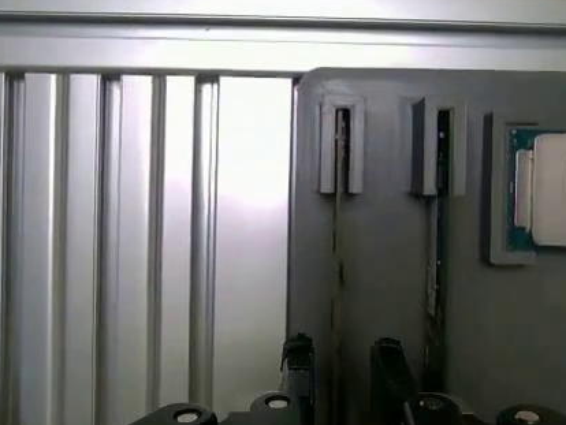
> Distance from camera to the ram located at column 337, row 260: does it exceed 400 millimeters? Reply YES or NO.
NO
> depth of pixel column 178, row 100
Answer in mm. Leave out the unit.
220
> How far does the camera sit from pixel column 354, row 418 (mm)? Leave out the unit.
202
